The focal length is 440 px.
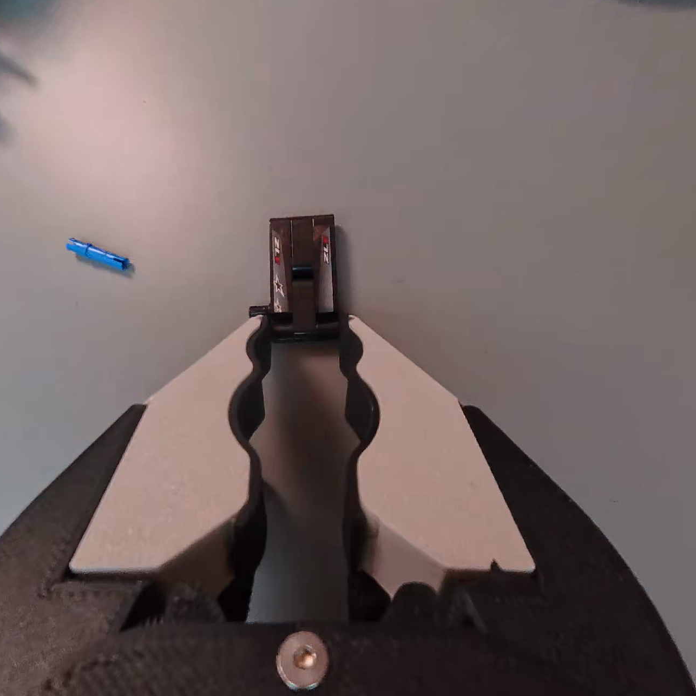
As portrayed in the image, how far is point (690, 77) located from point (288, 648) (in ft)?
0.759

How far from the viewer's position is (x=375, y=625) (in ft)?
0.174

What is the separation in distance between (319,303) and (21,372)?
11.4 centimetres

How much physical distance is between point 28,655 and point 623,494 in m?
0.159

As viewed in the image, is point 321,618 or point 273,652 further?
point 321,618

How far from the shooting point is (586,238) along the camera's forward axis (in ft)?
0.544

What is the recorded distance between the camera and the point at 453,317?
15.9 centimetres

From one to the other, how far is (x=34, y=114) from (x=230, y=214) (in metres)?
0.100

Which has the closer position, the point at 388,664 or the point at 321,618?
the point at 388,664

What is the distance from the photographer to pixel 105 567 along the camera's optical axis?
0.194ft

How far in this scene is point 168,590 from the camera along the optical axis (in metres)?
0.060

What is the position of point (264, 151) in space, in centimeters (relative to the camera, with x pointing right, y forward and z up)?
(-3.4, 17.3, 7.7)

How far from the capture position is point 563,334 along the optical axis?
15.8 centimetres

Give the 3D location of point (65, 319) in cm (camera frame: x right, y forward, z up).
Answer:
(-10.8, 15.6, 1.1)

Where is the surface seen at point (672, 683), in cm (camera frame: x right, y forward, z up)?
(3.8, 5.5, -4.0)

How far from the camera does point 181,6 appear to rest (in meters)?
0.188

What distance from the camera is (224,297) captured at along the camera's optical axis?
0.522 ft

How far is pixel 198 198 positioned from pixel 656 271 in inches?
6.60

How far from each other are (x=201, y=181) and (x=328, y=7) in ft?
0.305

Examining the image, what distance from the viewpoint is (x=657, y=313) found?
16.0 cm

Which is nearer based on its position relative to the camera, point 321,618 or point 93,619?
point 93,619
